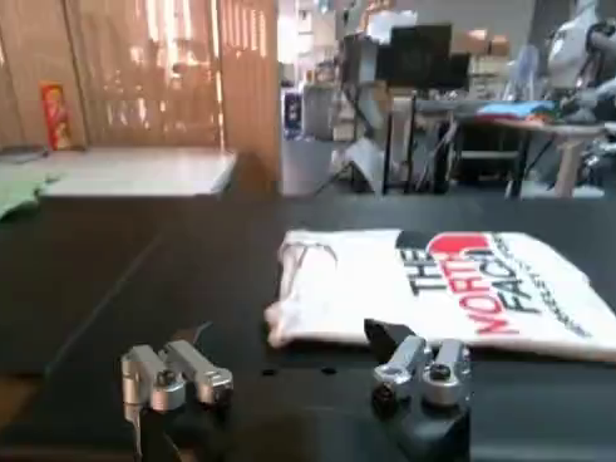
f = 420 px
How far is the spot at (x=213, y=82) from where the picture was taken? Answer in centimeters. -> 135.3 centimeters.
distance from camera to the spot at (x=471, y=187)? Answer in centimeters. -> 401.1 centimeters.
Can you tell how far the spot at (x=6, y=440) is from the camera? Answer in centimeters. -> 26.1 centimeters.
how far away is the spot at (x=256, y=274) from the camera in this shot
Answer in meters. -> 0.500 meters.
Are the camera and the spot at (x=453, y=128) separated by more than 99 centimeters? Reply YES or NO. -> YES.
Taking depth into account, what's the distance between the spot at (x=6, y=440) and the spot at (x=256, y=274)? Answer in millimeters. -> 291 millimeters.
